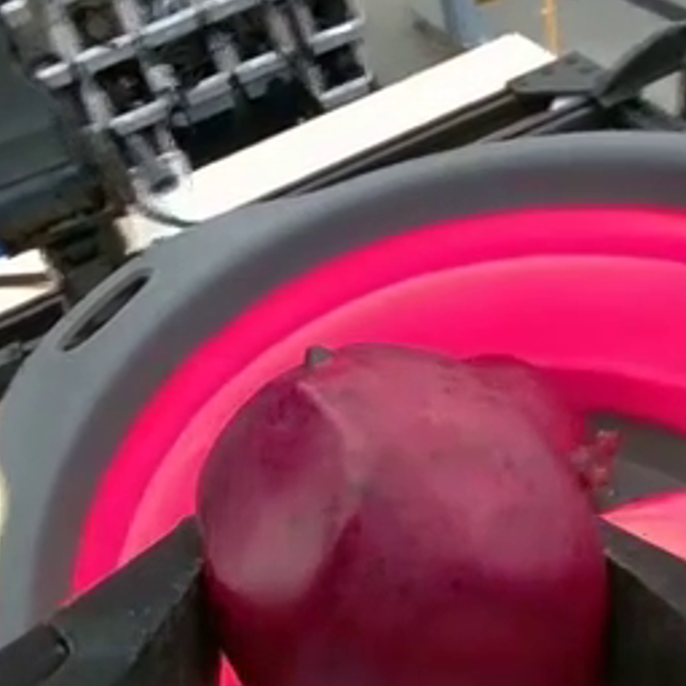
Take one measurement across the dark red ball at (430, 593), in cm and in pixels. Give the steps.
Actual size ≈ 4.1 cm
Opposite edges: (207, 585), (609, 600)
Size in the image = √((609 − 207)² + (600 − 585)²) = 402 px
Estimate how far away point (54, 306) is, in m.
0.606
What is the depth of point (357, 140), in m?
0.686
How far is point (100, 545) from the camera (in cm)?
18.6
